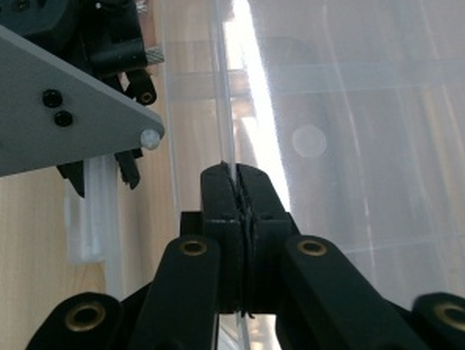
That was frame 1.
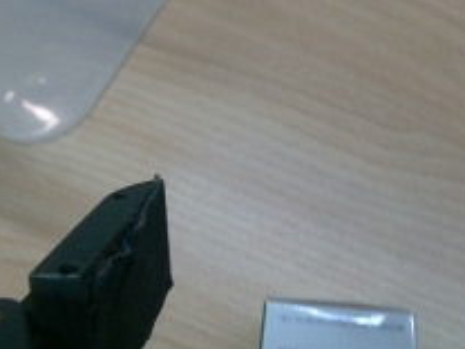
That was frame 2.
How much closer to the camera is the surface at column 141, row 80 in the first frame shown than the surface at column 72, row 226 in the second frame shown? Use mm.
58

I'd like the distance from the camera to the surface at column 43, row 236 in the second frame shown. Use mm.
208

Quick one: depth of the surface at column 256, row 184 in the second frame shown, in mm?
206

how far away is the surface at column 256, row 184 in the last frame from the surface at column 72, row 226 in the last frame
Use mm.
77

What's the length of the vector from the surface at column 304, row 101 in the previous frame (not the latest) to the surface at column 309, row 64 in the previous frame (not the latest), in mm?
26

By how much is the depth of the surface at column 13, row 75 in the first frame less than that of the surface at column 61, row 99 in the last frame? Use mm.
173

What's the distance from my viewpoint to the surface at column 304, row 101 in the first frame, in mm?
234

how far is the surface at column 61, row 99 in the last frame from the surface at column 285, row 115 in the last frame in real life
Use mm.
102

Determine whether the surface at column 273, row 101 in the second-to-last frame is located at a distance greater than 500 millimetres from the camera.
Nope.

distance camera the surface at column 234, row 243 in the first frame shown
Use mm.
99

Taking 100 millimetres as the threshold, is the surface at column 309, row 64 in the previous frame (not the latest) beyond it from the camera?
Yep.

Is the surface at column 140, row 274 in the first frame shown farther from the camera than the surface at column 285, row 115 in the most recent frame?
Yep.

